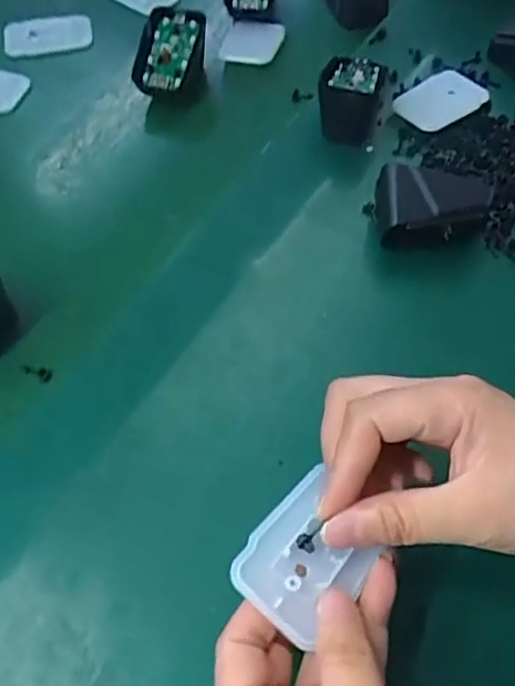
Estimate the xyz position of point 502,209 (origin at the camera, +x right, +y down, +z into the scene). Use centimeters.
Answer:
(16.1, -8.8, 41.2)

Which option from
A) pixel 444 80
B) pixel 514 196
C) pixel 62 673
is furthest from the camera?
pixel 444 80

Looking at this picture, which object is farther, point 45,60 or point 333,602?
point 45,60

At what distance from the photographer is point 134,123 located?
475mm

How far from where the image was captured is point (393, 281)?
39.2cm

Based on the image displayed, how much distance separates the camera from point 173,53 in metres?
0.472

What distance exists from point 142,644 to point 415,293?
25.1 centimetres

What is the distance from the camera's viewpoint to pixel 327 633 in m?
0.210

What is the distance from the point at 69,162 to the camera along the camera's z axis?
45.2 cm

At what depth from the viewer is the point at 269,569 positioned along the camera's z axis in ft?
0.757

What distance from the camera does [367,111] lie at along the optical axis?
16.40 inches

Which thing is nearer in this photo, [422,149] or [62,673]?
[62,673]

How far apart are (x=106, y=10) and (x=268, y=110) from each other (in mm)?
191

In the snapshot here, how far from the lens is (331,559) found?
9.39 inches

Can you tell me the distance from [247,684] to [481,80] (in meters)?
0.457

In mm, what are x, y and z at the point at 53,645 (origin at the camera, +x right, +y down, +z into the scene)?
(-90, 134, 274)

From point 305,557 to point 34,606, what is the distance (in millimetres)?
133

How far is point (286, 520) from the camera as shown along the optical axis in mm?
242

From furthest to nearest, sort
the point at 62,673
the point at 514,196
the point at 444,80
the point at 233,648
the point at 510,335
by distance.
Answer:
the point at 444,80
the point at 514,196
the point at 510,335
the point at 62,673
the point at 233,648

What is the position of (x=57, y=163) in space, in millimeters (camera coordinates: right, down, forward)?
(-142, -127, 455)

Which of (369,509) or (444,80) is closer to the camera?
(369,509)

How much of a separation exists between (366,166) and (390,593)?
0.300m
